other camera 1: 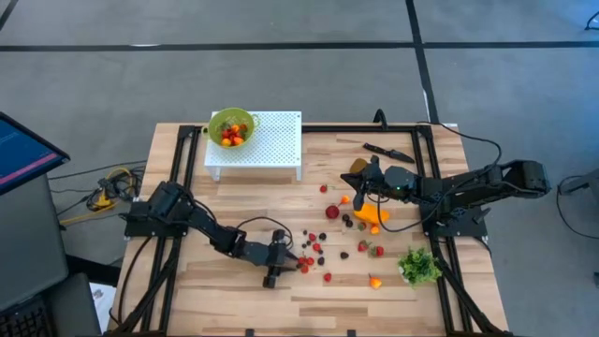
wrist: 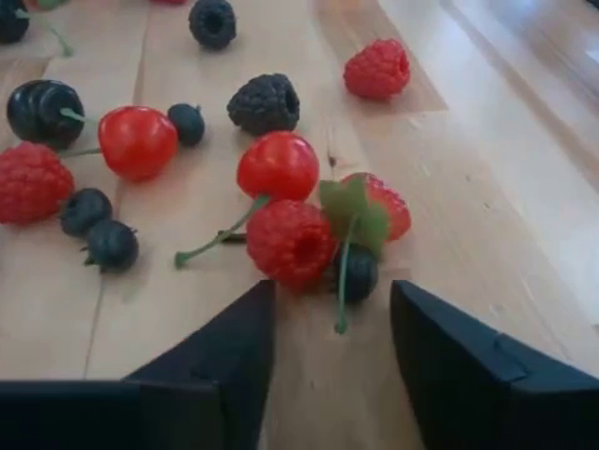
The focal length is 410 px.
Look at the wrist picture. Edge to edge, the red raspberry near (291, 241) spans 2.5 centimeters.
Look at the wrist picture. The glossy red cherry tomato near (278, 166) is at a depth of 12.1 centimeters.
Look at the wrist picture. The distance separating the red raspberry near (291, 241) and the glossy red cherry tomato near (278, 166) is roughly 2.8 centimeters.
